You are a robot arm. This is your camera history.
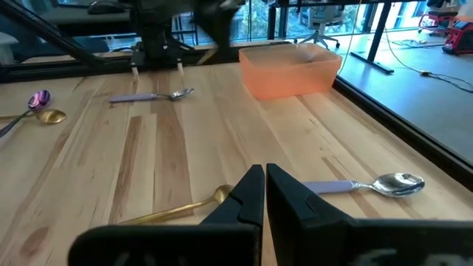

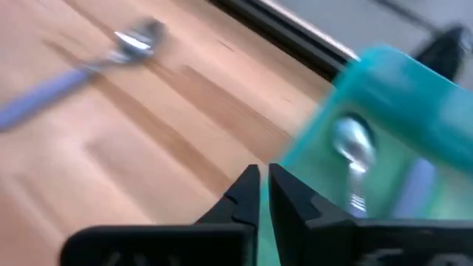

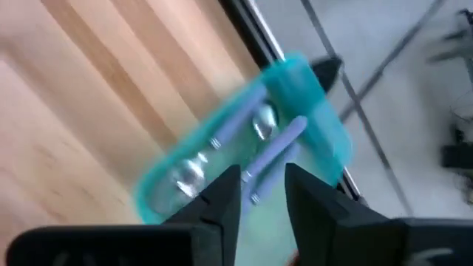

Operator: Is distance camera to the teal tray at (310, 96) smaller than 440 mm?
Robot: Yes.
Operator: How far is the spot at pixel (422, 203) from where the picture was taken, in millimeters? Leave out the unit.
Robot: 2238
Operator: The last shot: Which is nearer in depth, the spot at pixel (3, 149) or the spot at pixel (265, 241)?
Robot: spot at pixel (3, 149)
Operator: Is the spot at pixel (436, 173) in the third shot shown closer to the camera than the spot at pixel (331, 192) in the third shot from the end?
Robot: No.
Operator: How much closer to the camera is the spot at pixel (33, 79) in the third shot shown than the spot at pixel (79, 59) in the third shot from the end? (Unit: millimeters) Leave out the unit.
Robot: 387
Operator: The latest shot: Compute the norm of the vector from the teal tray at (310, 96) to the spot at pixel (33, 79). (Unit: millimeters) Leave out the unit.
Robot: 225
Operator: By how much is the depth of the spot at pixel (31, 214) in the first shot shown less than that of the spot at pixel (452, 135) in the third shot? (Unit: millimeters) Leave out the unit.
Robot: 2476
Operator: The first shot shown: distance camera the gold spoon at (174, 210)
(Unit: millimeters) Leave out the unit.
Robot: 259
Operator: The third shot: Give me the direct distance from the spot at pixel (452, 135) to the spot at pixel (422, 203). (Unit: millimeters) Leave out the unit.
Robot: 1081
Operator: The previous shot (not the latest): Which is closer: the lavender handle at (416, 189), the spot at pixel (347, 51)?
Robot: lavender handle at (416, 189)
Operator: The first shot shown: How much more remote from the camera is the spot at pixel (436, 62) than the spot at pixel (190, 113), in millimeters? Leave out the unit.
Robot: 2595
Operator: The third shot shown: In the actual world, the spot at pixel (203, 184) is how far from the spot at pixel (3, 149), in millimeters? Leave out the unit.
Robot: 148
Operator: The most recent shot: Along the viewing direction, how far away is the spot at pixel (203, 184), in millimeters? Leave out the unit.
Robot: 231
